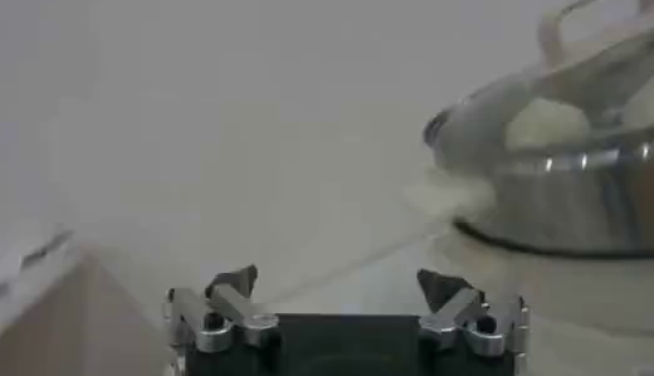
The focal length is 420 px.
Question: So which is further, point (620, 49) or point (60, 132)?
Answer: point (60, 132)

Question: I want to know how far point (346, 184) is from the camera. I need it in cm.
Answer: 66.4 cm

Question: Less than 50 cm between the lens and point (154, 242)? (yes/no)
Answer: no

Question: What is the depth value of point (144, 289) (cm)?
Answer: 68.6 cm

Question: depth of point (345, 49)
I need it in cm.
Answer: 60.5 cm

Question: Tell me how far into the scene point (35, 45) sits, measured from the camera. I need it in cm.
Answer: 56.7 cm

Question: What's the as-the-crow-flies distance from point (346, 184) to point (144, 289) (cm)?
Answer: 37.9 cm

